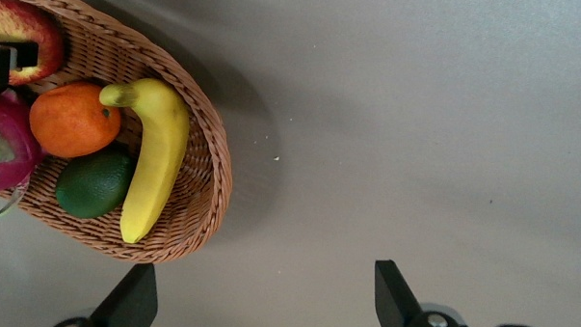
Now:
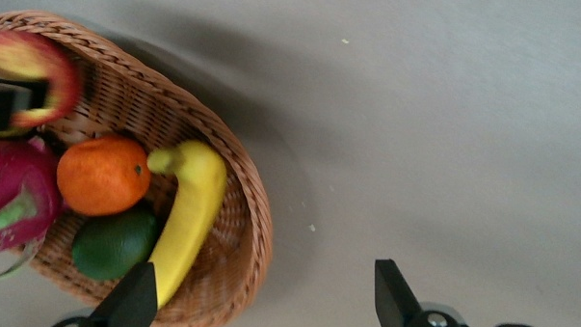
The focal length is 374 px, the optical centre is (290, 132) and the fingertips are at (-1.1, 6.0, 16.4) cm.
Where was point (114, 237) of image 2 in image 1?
[90, 177]
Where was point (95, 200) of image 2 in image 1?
[67, 142]
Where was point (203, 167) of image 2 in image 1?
[158, 101]
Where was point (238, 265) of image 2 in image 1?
[208, 196]
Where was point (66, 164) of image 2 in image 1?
[35, 110]
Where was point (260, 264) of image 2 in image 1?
[222, 191]
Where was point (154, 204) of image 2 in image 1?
[129, 146]
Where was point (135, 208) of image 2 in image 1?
[108, 150]
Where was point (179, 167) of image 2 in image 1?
[132, 101]
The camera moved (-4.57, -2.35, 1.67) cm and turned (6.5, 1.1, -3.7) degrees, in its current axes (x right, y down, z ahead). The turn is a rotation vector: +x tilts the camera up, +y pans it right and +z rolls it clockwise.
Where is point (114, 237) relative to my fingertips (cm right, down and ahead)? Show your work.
Same point in image 1: (90, 177)
Lens distortion: small
With the camera's turn undone = (90, 177) rotated by (-6.5, -1.1, 3.7) degrees = (73, 208)
Disparity in x = 73 - 114 = -41 px
Pixels from centre = 73 - 290 = -217 px
Depth = (focal length · move right - pixels from centre · move ahead) / disparity = (374 · (-4.57) - (-217) · 1.67) / (-41) = (-1709.18 - (-362.39)) / (-41) = -1346.79 / (-41) = 32.8 cm
Right of the camera ≈ -15.7 cm
Down from the camera ≈ 9.3 cm
Offset = (right, down, depth) - fingertips = (-15.7, 9.3, 32.8) - (-1.1, 6.0, 16.4) = (-14.6, 3.3, 16.4) cm
Between the fingers? no
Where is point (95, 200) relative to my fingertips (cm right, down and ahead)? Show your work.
Same point in image 1: (67, 142)
Lens distortion: small
With the camera's turn undone = (67, 142) rotated by (-6.5, -1.1, 3.7) degrees = (54, 170)
Disparity in x = 54 - 95 = -41 px
Pixels from centre = 54 - 290 = -236 px
Depth = (focal length · move right - pixels from centre · move ahead) / disparity = (374 · (-4.57) - (-236) · 1.67) / (-41) = (-1709.18 - (-394.12)) / (-41) = -1315.06 / (-41) = 32.1 cm
Right of the camera = (x - centre x) · depth / focal length = (95 - 290) · 32.1 / 374 = -16.7 cm
Down from the camera = (y - centre y) · depth / focal length = (200 - 132) · 32.1 / 374 = 5.8 cm
Offset = (right, down, depth) - fingertips = (-16.7, 5.8, 32.1) - (-1.1, 6.0, 16.4) = (-15.6, -0.2, 15.7) cm
Between the fingers? no
